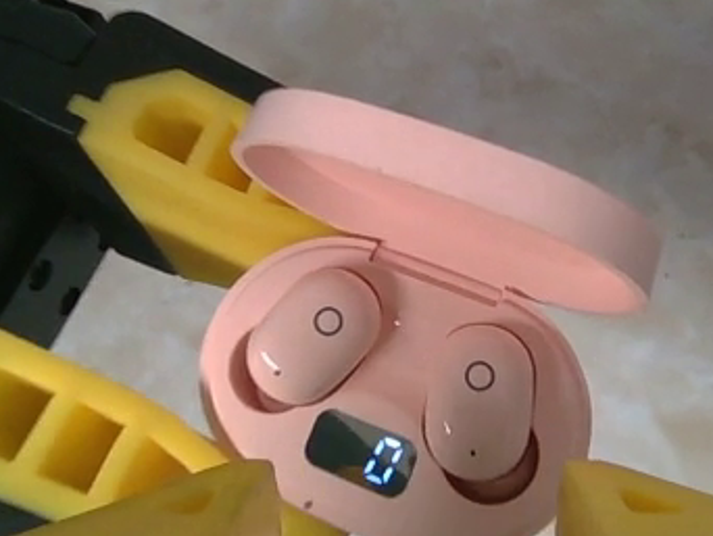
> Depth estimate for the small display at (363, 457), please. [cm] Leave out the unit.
11.8
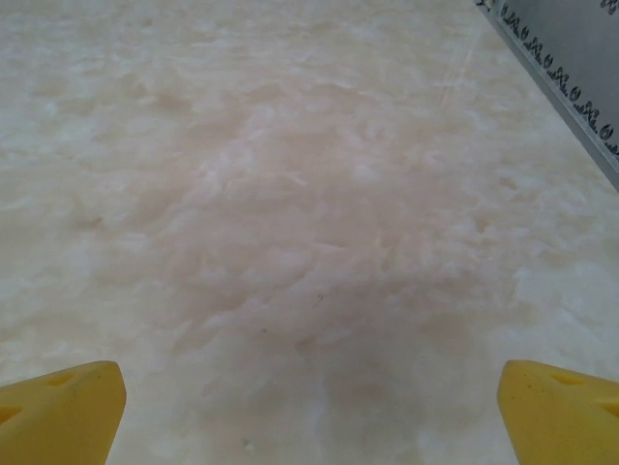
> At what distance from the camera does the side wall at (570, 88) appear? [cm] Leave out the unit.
40.7
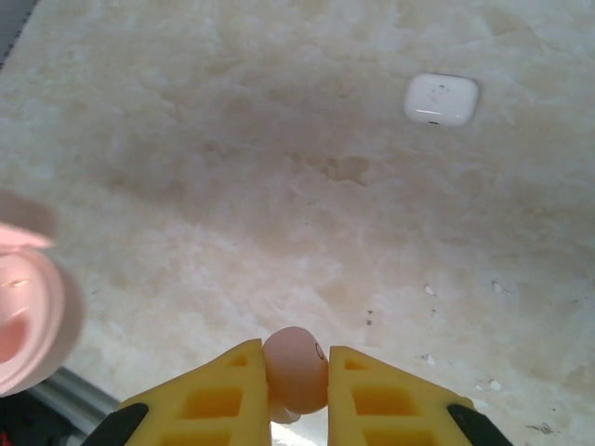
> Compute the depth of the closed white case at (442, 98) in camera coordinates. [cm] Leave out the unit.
31.3
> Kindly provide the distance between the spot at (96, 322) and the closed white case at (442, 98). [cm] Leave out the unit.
39.3
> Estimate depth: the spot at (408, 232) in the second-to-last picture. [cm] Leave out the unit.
26.0
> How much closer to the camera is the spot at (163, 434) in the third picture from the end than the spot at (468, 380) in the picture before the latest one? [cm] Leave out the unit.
8.8
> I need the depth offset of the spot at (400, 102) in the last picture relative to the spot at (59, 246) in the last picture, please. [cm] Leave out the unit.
-6.0
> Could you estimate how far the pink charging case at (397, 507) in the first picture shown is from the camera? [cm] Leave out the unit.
11.6
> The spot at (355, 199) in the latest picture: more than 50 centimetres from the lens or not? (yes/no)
no
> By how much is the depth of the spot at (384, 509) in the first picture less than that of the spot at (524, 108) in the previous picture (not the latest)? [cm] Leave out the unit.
21.9
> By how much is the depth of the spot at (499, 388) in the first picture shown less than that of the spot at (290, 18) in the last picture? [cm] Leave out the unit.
28.4
